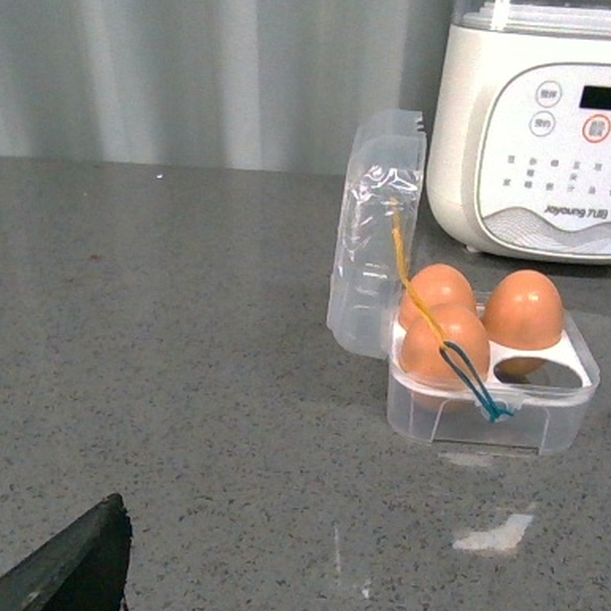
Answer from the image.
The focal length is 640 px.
Prompt: what sideways move puts the gripper in line with the box at (488, 421), in mm?
Response: 68mm right

Prompt: Is the gripper going to be short of the box at (488, 421) even after moving 140mm in the direction it points? Return a boolean.
Response: true

